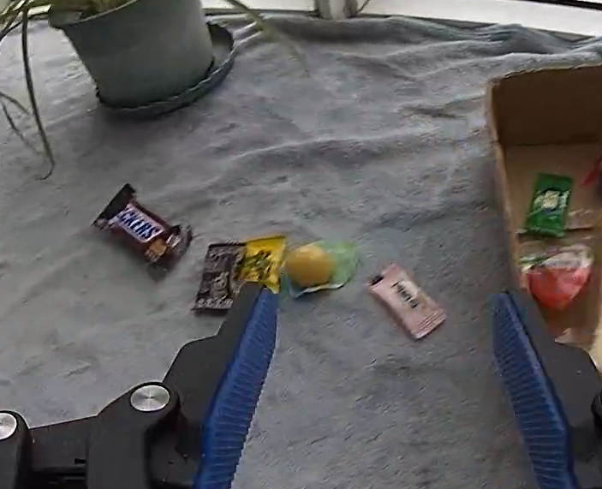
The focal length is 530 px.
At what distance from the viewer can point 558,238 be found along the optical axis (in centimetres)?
28.2

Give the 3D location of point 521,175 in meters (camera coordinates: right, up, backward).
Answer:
(0.141, 0.042, -0.317)

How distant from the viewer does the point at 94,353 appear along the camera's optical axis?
1.033 feet

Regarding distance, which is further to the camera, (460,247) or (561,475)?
(460,247)

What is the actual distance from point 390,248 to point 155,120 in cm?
25.7

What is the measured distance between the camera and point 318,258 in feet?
1.00

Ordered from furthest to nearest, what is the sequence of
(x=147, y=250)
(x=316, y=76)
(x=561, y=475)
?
(x=316, y=76), (x=147, y=250), (x=561, y=475)

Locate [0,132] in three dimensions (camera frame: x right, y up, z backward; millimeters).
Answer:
(-341, 110, -515)

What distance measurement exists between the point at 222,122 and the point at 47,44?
1.276ft

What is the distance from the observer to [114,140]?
0.45m

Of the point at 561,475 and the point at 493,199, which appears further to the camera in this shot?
the point at 493,199

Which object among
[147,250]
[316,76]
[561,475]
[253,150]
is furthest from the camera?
[316,76]

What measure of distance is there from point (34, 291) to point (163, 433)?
334mm

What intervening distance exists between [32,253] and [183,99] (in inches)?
7.32

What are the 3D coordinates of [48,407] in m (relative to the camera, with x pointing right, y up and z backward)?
(-0.161, -0.106, -0.297)

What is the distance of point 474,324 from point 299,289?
0.334 feet

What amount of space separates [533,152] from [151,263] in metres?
0.27

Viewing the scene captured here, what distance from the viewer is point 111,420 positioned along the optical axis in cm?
7.5

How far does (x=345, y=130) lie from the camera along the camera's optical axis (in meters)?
0.39

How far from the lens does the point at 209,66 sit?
1.551 feet

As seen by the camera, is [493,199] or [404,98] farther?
[404,98]

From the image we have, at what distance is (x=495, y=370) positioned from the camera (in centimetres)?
25.3

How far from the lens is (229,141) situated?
0.41m
